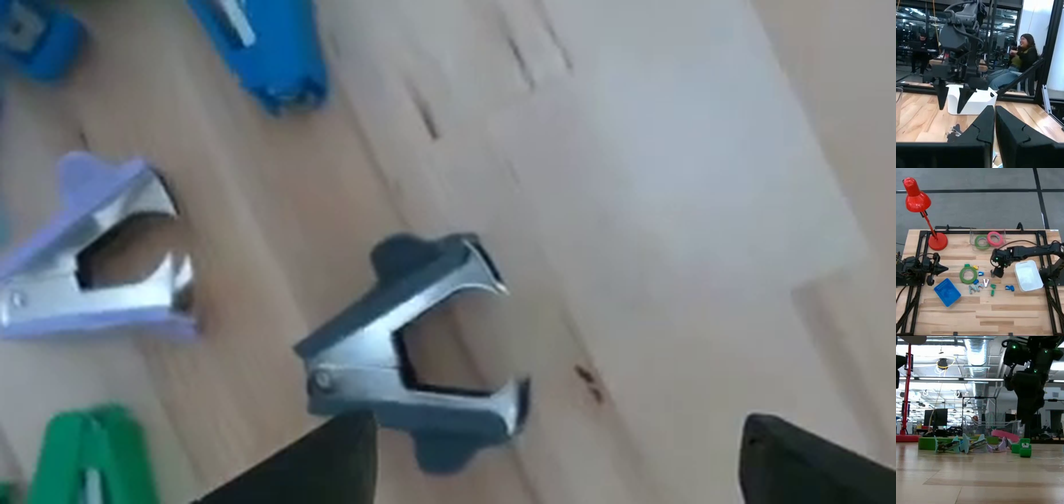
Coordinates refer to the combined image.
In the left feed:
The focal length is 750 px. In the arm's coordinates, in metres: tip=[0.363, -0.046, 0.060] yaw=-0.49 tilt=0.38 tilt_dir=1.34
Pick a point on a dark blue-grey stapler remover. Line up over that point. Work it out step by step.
Dark blue-grey stapler remover: at (362, 351)
Going straight down, the gripper lands at: (567, 395)
Error right in the image ≈ -0.047 m
Error up in the image ≈ 0.011 m
Image right, in the arm's axes = (cos(yaw), sin(yaw)) = (cos(-0.49), sin(-0.49)) = (0.882, -0.471)
Image up, in the arm's axes = (-sin(yaw), cos(yaw)) = (0.471, 0.882)
Move = error right × image right + error up × image up = -0.047 × (0.882, -0.471) + 0.011 × (0.471, 0.882) = (-0.036, 0.032) m
Target = tip + move = (0.363, -0.046) + (-0.036, 0.032) = (0.327, -0.014) m
Length of the move = √((-0.036)² + 0.032²) = 0.048 m
Lined up already (within 0.02 m)? 0.048 ≥ 0.02, so no
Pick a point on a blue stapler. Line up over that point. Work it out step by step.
Blue stapler: at (263, 5)
Going straight down, the gripper lands at: (567, 395)
Error right in the image ≈ -0.069 m
Error up in the image ≈ 0.090 m
Image right, in the arm's axes = (cos(yaw), sin(yaw)) = (cos(-0.49), sin(-0.49)) = (0.882, -0.471)
Image up, in the arm's axes = (-sin(yaw), cos(yaw)) = (0.471, 0.882)
Move = error right × image right + error up × image up = -0.069 × (0.882, -0.471) + 0.090 × (0.471, 0.882) = (-0.018, 0.112) m
Target = tip + move = (0.363, -0.046) + (-0.018, 0.112) = (0.345, 0.066) m
Length of the move = √((-0.018)² + 0.112²) = 0.113 m
Lined up already (within 0.02 m)? 0.113 ≥ 0.02, so no
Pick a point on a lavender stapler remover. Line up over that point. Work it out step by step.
Lavender stapler remover: at (68, 301)
Going straight down, the gripper lands at: (567, 395)
Error right in the image ≈ -0.120 m
Error up in the image ≈ 0.022 m
Image right, in the arm's axes = (cos(yaw), sin(yaw)) = (cos(-0.49), sin(-0.49)) = (0.882, -0.471)
Image up, in the arm's axes = (-sin(yaw), cos(yaw)) = (0.471, 0.882)
Move = error right × image right + error up × image up = -0.120 × (0.882, -0.471) + 0.022 × (0.471, 0.882) = (-0.095, 0.076) m
Target = tip + move = (0.363, -0.046) + (-0.095, 0.076) = (0.268, 0.030) m
Length of the move = √((-0.095)² + 0.076²) = 0.122 m
Lined up already (within 0.02 m)? 0.122 ≥ 0.02, so no
